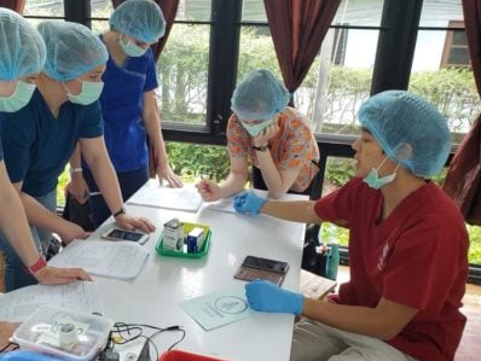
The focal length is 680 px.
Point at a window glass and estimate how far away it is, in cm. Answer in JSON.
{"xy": [184, 74], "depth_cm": 325.2}
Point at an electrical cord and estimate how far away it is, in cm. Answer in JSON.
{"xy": [138, 332], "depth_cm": 147.7}
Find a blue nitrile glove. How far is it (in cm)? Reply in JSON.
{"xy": [273, 298], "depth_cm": 157.3}
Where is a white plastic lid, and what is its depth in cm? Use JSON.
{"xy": [64, 333], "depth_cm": 133.1}
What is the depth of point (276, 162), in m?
2.298
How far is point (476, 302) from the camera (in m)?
2.866
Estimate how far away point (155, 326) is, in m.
1.500
